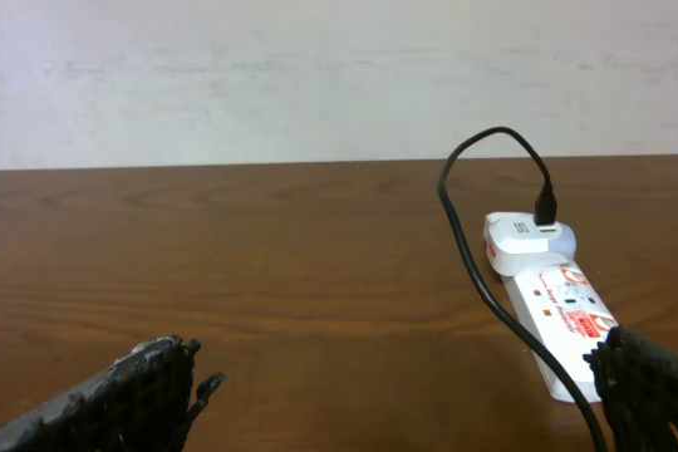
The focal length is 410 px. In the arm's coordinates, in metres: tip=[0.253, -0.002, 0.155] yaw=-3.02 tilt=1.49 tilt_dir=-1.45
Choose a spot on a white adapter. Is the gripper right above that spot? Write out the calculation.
White adapter: at (560, 309)
Going straight down, the gripper lands: below the image
Error right in the image ≈ 0.125 m
Error up in the image ≈ 0.167 m
Image right, in the arm's axes = (cos(yaw), sin(yaw)) = (cos(-3.02), sin(-3.02)) = (-0.993, -0.121)
Image up, in the arm's axes = (-sin(yaw), cos(yaw)) = (0.121, -0.993)
Move = error right × image right + error up × image up = 0.125 × (-0.993, -0.121) + 0.167 × (0.121, -0.993) = (-0.104, -0.181) m
Target = tip + move = (0.253, -0.002) + (-0.104, -0.181) = (0.149, -0.183) m
Distance to move = √((-0.104)² + (-0.181)²) = 0.209 m
Lined up (within 0.02 m)? 0.209 ≥ 0.02, so no
